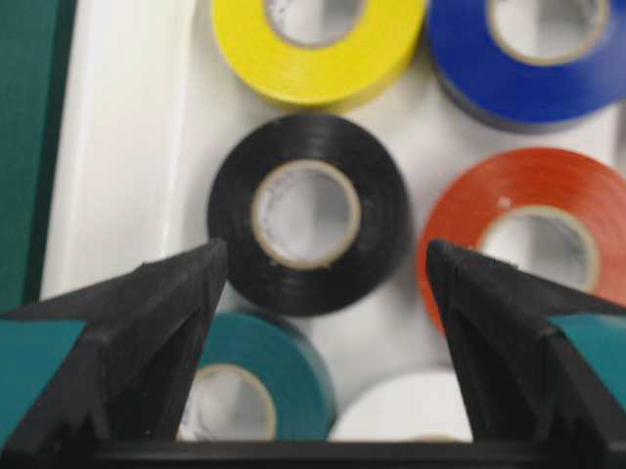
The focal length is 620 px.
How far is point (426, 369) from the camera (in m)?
0.205
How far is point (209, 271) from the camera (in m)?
0.152
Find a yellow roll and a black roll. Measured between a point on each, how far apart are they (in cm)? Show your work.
Yellow roll: at (342, 72), depth ≈ 20.7 cm
Black roll: at (288, 290), depth ≈ 20.8 cm
Gap across the image ≈ 7.5 cm
Depth gap = 20.8 − 20.7 = 0.1 cm
Straight-line distance = √(gap across the image² + depth gap²) = √(7.5² + 0.1²) = 7.5 cm
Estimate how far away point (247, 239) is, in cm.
21.1
